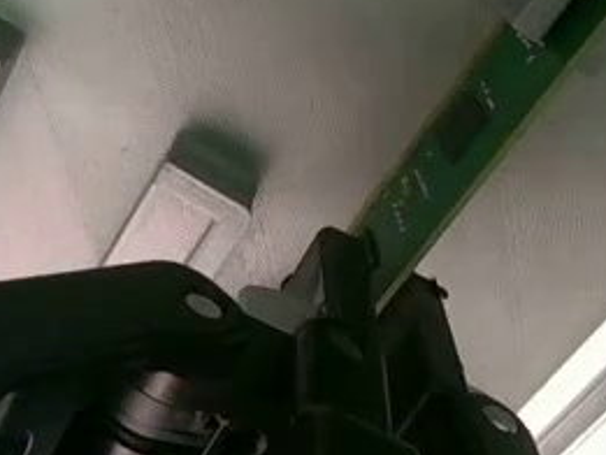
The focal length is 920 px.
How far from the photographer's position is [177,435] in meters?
0.11

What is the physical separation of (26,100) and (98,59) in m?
0.01

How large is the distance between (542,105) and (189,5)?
2.39 inches

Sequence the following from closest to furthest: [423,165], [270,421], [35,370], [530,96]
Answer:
[35,370] < [270,421] < [530,96] < [423,165]

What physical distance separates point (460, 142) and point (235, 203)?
0.04 metres

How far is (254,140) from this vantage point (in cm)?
16.8

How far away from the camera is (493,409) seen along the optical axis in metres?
0.13

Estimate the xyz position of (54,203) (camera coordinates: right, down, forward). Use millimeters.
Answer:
(-46, -4, 173)

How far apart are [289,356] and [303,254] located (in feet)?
0.19

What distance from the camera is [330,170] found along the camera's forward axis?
17.0cm

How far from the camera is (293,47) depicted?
16.1 centimetres

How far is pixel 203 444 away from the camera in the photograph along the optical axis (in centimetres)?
11.1

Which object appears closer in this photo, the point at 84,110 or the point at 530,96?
the point at 530,96

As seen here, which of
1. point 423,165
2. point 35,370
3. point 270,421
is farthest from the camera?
point 423,165

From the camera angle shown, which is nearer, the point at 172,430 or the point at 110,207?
the point at 172,430

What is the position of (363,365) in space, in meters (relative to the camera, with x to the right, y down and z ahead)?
(0.008, 0.018, 0.118)

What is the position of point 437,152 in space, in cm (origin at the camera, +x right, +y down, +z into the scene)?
(2.3, -1.2, 15.9)

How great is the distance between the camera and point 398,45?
0.16 metres

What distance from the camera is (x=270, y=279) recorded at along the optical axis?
0.18m

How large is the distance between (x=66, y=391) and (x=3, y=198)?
0.09m

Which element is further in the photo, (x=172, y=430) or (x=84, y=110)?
(x=84, y=110)

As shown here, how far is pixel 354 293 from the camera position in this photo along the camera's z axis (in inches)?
5.62
